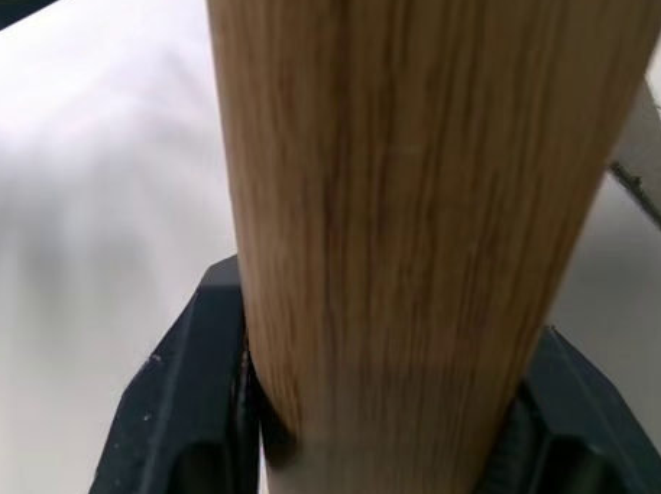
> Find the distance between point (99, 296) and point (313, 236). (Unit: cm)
21.4 cm.
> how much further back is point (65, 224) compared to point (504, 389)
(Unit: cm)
22.4 cm.
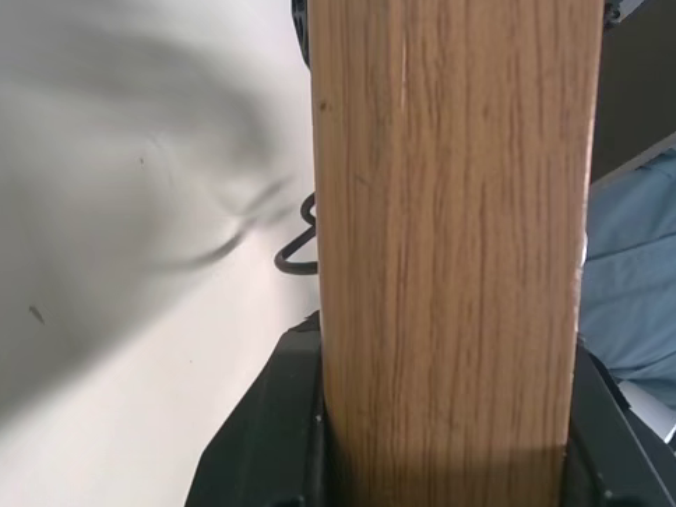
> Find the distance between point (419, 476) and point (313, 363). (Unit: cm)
2.1 cm.
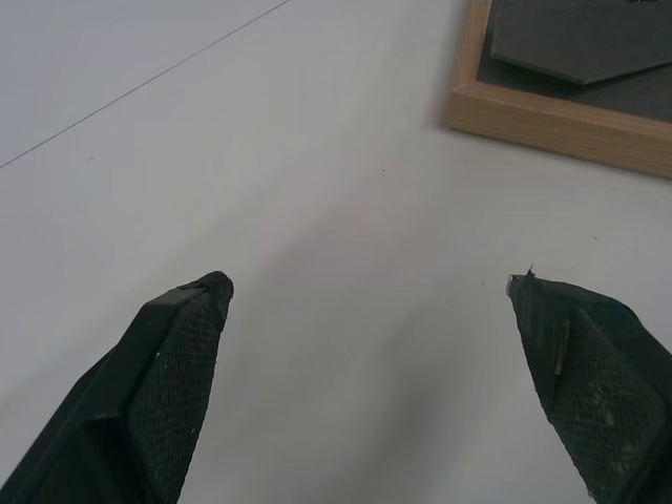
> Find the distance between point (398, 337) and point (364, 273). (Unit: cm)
2.9 cm.
